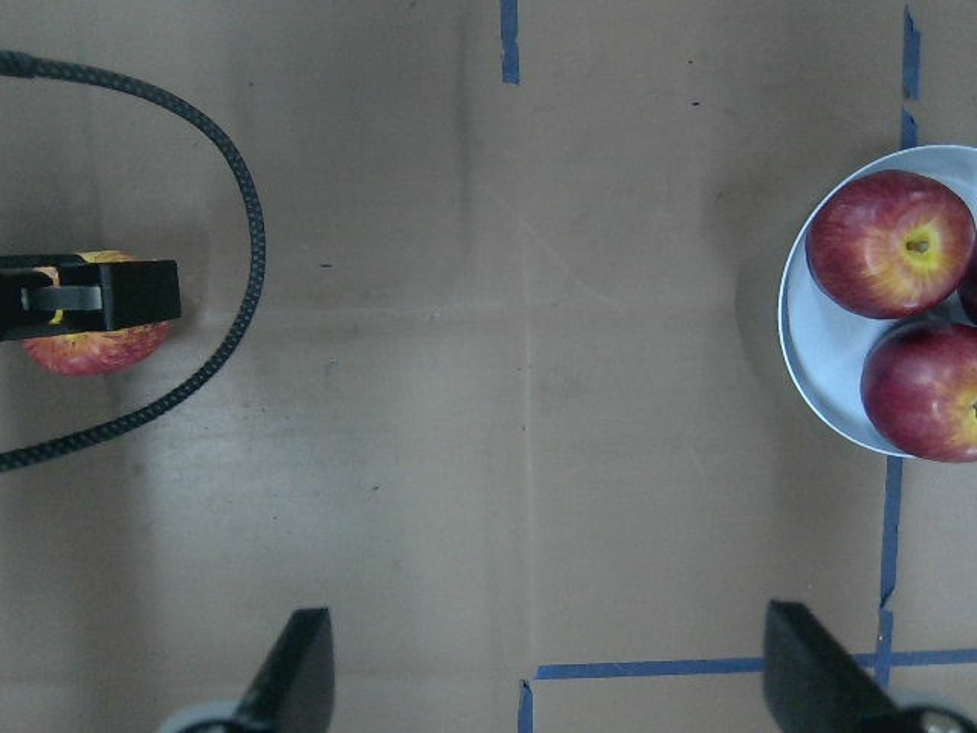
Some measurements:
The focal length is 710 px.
Prompt: For the tool to point directly at the dark red apple at (921, 370), does it move up or down in the camera picture?
Response: up

Prompt: Depth estimate for the dark red apple at (921, 370), please. (in inches) Digits only.
Response: 15.0

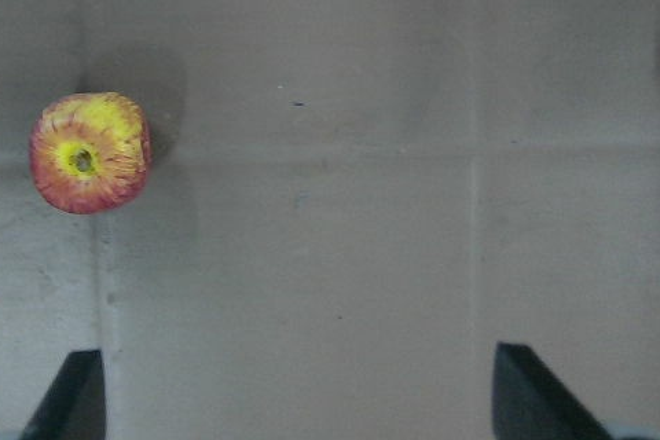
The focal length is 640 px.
Prompt: For the tool to point directly at the apple, does it move up or down in the camera picture?
Response: up

Prompt: Depth estimate for the apple, please. (in inches) Digits only.
Response: 13.4

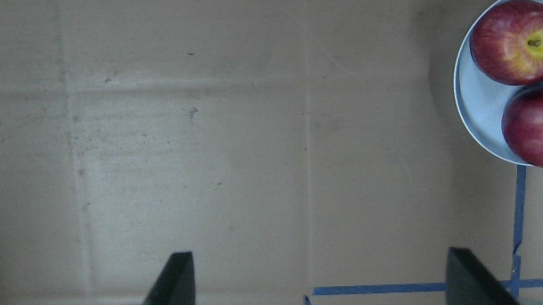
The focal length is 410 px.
Prompt: For the tool to point directly at the dark red apple at (536, 121), does it move up or down in the camera picture?
Response: up

Prompt: Depth estimate for the dark red apple at (536, 121), please. (in inches) Digits only.
Response: 15.0

